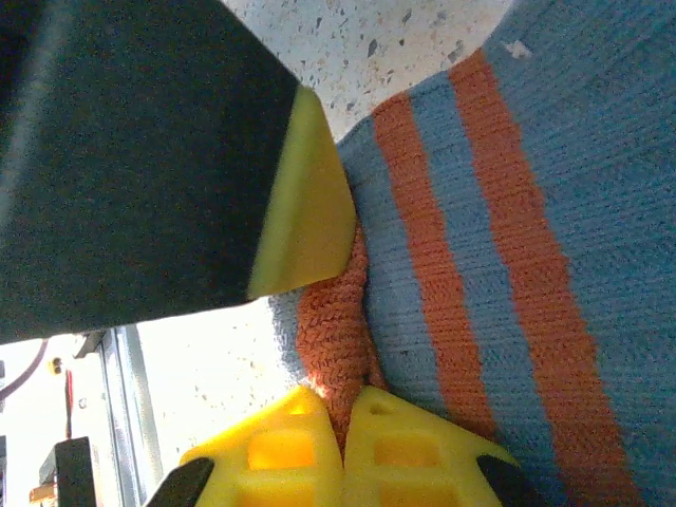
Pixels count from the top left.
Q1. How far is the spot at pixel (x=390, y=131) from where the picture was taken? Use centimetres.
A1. 9 cm

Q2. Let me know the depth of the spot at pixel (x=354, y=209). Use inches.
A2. 4 in

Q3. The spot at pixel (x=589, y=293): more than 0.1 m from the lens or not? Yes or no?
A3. No

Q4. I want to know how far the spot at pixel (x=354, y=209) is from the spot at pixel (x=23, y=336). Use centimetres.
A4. 6 cm

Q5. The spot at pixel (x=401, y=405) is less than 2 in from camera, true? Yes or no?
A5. No

